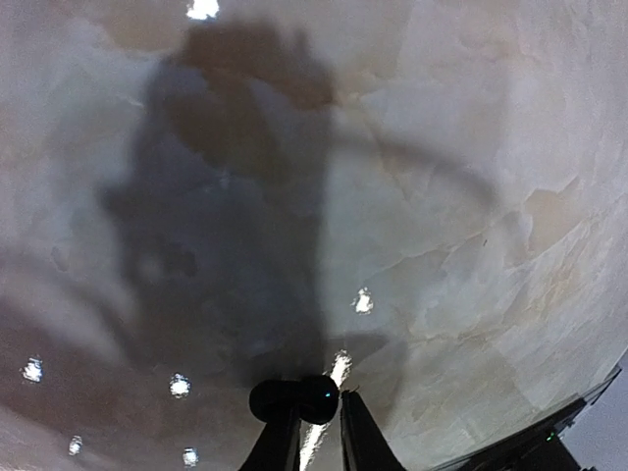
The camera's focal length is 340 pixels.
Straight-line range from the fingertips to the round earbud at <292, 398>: 1 cm.
